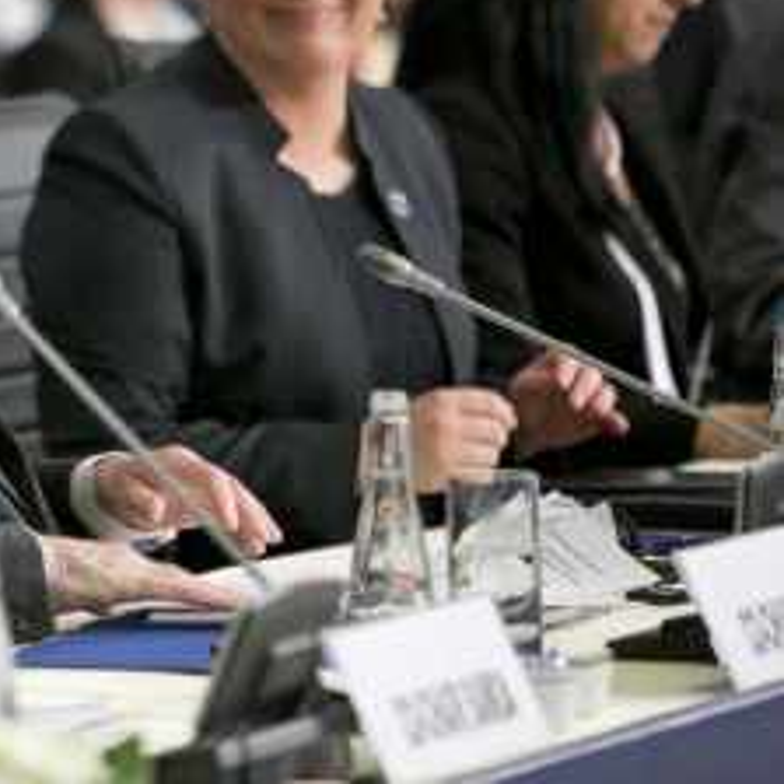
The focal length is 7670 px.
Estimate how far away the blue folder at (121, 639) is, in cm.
702.0
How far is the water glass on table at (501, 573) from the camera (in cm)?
649.2
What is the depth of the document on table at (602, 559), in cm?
746.5
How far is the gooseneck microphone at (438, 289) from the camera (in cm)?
729.9
